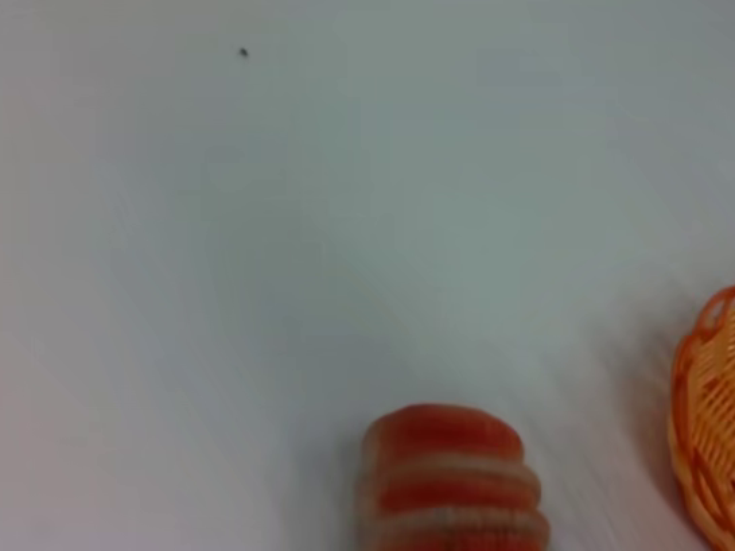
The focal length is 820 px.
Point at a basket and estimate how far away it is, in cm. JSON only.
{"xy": [731, 403], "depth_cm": 33.1}
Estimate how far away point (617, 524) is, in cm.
30.3
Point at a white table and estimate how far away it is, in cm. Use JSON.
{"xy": [322, 243], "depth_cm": 33.8}
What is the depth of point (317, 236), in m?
0.339
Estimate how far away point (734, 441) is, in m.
0.326
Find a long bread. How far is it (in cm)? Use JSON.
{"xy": [452, 481], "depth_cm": 24.4}
